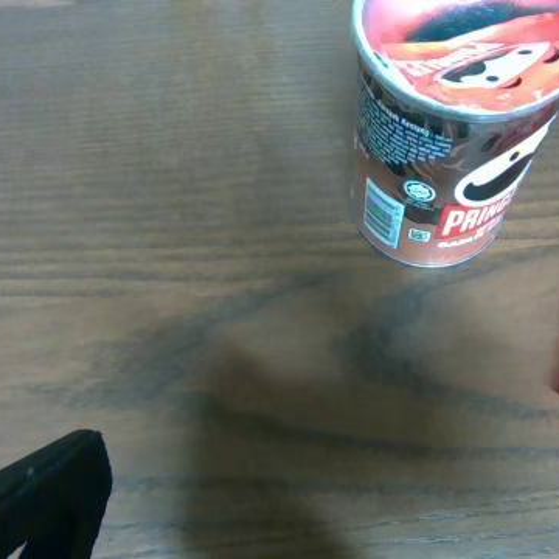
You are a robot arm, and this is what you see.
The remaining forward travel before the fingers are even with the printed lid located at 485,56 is 7.4 centimetres.
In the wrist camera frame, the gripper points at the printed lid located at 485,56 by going up.
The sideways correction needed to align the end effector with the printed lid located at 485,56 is 4.0 centimetres right.
